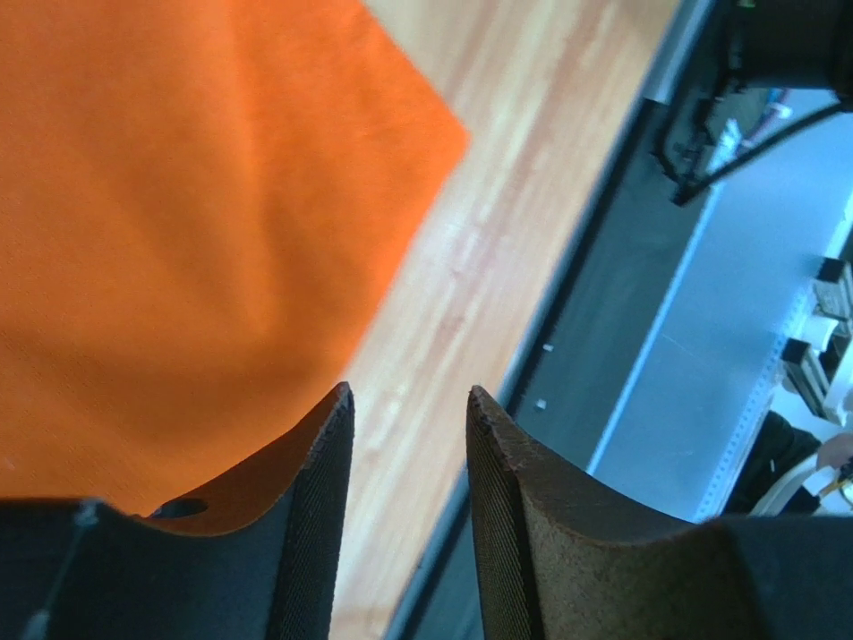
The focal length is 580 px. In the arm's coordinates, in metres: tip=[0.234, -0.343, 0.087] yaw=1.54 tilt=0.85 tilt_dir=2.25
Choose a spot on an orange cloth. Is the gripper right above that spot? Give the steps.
Orange cloth: at (99, 229)
Going straight down, the gripper lands at: (261, 318)
Gap right in the image ≈ -0.049 m
Gap up in the image ≈ 0.040 m
Image right, in the arm's axes = (cos(yaw), sin(yaw)) = (cos(1.54), sin(1.54)) = (0.031, 1.000)
Image up, in the arm's axes = (-sin(yaw), cos(yaw)) = (-1.000, 0.031)
Move = gap right × image right + gap up × image up = -0.049 × (0.031, 1.000) + 0.040 × (-1.000, 0.031) = (-0.042, -0.048) m
New position = tip + move = (0.234, -0.343) + (-0.042, -0.048) = (0.192, -0.391) m
Distance to move = √((-0.042)² + (-0.048)²) = 0.064 m
Lined up (within 0.02 m)? 0.064 ≥ 0.02, so no
